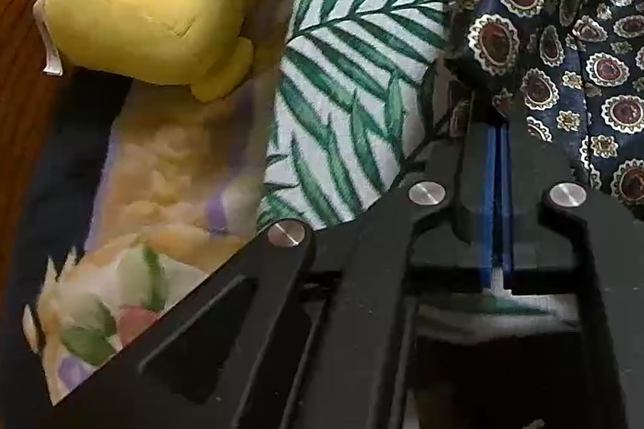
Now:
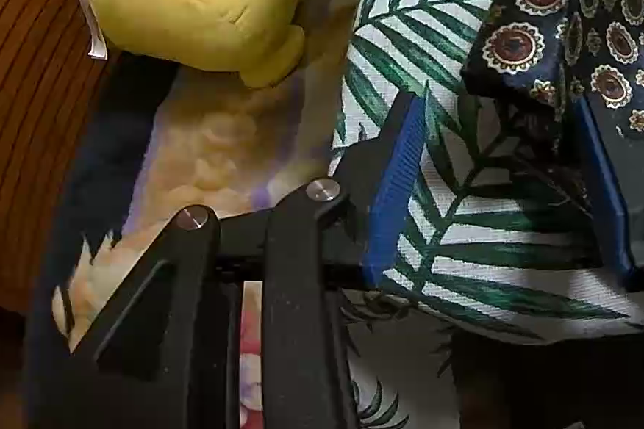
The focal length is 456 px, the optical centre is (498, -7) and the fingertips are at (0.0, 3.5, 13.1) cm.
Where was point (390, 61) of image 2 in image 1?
[320, 71]
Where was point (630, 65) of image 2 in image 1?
[557, 68]
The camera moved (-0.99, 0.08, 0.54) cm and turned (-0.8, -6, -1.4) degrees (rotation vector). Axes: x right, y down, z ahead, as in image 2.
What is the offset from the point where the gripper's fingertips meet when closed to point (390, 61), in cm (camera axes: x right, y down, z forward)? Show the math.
In image 1: (320, 71)
Lens distortion: too large to triangulate
Estimated depth ≈ 14.1 cm
Right of the camera = (x − centre x) × depth / focal length = (390 − 498) × 14.1 / 456 = -3.3 cm
Down from the camera = (y − centre y) × depth / focal length = (61 − (-7)) × 14.1 / 456 = 2.1 cm
Offset = (right, down, depth) − fingertips = (-3.3, 2.1, 14.1) − (0.0, 3.5, 13.1) = (-3.3, -1.4, 1.0) cm
Between the fingers? maybe
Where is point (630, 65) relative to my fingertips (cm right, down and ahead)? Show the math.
In image 1: (557, 68)
Lens distortion: too large to triangulate
Estimated depth ≈ 13.6 cm
Right of the camera ≈ 4.1 cm
Down from the camera ≈ 2.3 cm
Offset = (right, down, depth) − fingertips = (4.1, 2.3, 13.6) − (0.0, 3.5, 13.1) = (4.1, -1.2, 0.5) cm
Between the fingers? maybe
